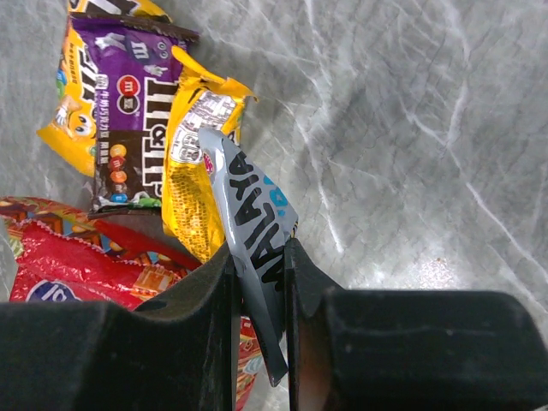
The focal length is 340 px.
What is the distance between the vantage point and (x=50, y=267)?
8.06 inches

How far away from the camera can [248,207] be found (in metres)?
0.12

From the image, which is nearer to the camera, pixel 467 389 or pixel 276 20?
pixel 467 389

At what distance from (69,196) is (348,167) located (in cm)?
22.1

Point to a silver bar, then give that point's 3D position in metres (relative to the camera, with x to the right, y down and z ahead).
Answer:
[248, 210], at (-0.011, 0.003, 0.119)

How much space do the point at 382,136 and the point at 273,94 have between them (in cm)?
6.5

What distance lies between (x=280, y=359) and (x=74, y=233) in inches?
6.23

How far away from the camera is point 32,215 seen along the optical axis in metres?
0.21

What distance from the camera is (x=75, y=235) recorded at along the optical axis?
0.20 m

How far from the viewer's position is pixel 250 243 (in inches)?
4.60

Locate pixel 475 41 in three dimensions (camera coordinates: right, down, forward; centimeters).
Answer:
(9.0, -7.4, 15.4)

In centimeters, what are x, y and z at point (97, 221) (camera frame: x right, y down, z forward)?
(-12.2, 1.2, 22.3)

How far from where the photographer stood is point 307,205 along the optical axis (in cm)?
20.2

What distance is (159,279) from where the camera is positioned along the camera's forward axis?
0.19 metres

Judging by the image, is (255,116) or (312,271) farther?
(255,116)

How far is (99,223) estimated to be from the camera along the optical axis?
8.72 inches

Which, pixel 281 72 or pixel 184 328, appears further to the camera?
pixel 281 72

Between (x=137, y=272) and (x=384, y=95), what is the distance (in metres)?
0.17
